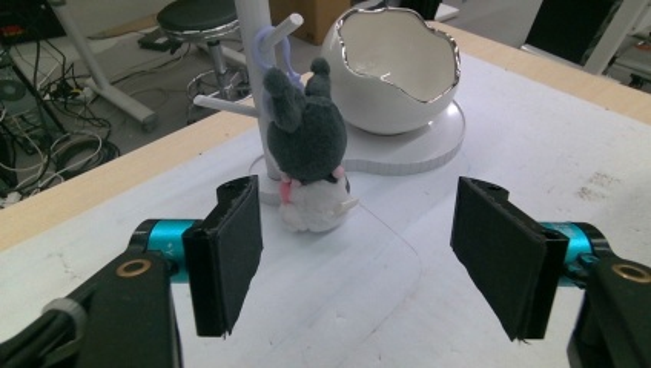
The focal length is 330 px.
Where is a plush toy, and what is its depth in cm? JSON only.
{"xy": [306, 134], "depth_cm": 22.1}
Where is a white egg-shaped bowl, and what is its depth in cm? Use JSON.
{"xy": [392, 57], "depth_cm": 35.3}
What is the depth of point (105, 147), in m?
1.303
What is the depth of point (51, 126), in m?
1.297
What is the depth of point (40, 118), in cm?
123.9
